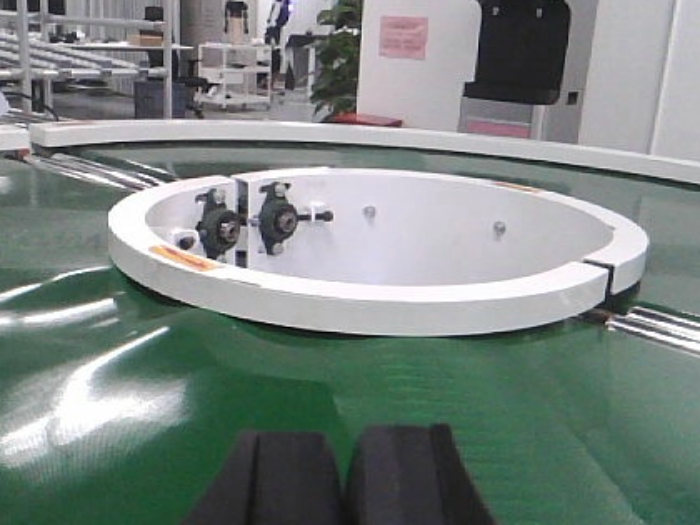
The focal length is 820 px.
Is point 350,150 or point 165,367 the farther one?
point 350,150

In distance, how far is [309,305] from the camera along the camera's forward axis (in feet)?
2.156

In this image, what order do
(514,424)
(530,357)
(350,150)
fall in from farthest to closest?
(350,150), (530,357), (514,424)

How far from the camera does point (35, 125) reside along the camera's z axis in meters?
1.422

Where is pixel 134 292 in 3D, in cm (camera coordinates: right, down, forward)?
(-19.4, 2.7, 73.7)

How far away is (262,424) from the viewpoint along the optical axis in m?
0.518

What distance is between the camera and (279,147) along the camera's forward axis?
1.628 metres

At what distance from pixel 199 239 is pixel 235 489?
92.2 cm

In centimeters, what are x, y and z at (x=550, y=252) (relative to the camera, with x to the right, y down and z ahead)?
(26.2, -1.3, 106.9)

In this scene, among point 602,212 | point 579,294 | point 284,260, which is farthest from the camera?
point 284,260

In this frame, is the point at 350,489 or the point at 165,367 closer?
the point at 350,489

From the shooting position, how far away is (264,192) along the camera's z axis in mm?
1117

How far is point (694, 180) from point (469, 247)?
537 millimetres

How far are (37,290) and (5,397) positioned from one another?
8.55 inches

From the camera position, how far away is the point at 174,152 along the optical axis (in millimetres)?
1481

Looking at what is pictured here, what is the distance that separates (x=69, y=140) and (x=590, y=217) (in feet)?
2.972

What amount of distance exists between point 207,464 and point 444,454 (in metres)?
0.379

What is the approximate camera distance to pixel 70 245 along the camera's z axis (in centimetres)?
87.1

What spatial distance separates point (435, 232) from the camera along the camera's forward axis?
3.929 ft

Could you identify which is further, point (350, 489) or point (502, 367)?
point (502, 367)

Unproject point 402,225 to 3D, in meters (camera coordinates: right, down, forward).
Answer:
(0.078, -0.054, 1.207)

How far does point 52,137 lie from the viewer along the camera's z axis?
1.411 m

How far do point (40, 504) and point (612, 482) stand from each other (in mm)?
316
